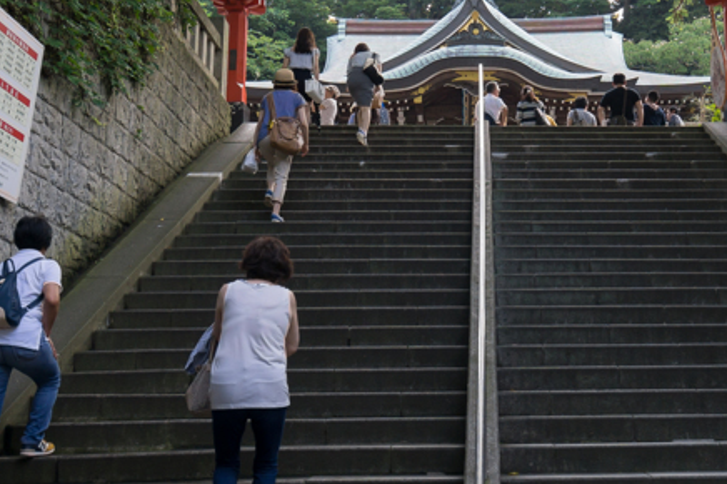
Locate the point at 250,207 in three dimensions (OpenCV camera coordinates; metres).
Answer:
(-1.03, -0.33, 9.48)

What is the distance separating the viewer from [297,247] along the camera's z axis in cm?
840

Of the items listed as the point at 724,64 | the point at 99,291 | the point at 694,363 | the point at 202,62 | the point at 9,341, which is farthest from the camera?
the point at 724,64

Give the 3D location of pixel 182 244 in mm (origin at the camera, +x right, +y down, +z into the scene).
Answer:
(-1511, 9, 8658)

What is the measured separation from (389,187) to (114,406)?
4589 mm

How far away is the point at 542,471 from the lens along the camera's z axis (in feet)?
16.7

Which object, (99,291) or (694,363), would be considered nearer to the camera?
(694,363)

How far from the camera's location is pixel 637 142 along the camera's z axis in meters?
11.0

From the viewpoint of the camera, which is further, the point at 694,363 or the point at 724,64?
the point at 724,64

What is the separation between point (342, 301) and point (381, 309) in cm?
47

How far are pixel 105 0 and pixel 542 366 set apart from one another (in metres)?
4.48

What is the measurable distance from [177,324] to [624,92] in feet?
32.7

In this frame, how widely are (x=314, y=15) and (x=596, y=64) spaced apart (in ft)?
35.3

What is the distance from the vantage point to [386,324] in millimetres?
6929

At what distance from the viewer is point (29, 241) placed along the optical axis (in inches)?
198

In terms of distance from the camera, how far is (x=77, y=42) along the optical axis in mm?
7487

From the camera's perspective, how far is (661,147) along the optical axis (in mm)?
10849

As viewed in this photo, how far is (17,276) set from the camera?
4950 mm

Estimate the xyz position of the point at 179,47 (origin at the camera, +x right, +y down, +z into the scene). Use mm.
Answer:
(-1884, -2028, 10435)

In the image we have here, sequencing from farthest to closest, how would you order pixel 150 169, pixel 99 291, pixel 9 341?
pixel 150 169, pixel 99 291, pixel 9 341

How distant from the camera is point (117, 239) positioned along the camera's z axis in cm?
854

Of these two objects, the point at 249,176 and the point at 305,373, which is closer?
the point at 305,373

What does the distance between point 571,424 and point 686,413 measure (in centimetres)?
74
